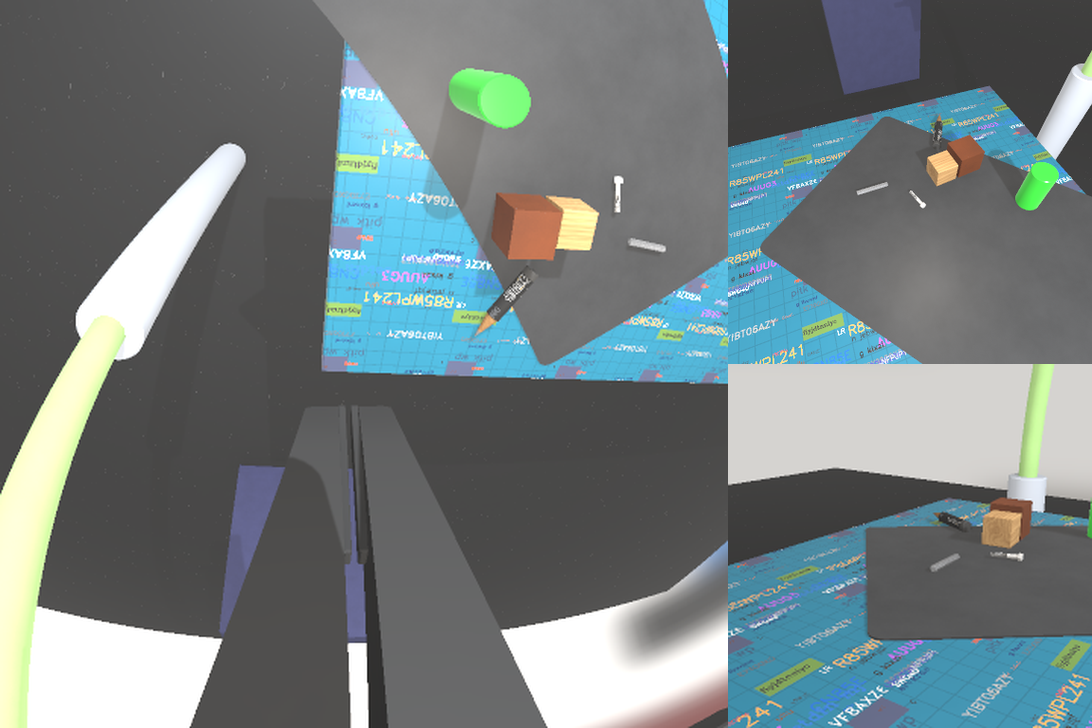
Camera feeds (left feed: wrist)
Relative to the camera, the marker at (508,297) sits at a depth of 48.0 cm.
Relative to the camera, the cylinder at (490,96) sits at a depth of 28.1 cm.
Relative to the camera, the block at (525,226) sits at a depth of 38.9 cm.
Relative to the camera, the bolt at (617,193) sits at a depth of 41.3 cm.
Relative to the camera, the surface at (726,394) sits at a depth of 195.4 cm.
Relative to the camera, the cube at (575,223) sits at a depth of 39.8 cm.
